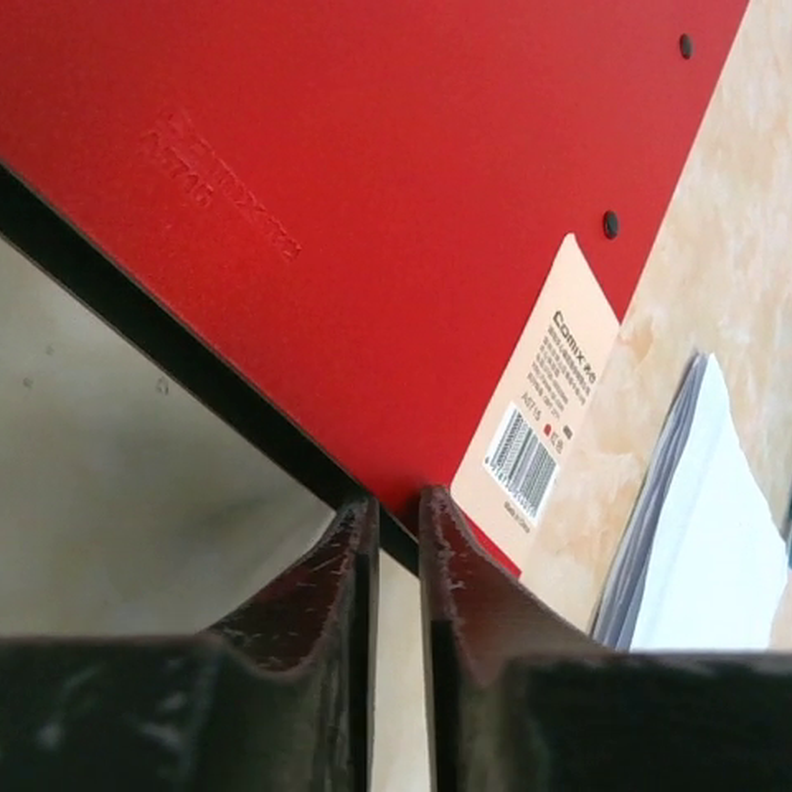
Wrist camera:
Tell me the sideways offset of the paper at column 698, row 578 relative to the end effector. Measure in meters. Tell me briefly.
Answer: 0.13 m right, more or less.
What is the depth value of the paper at column 698, row 578, in meters? Tell me briefly.
Answer: Around 0.32 m.
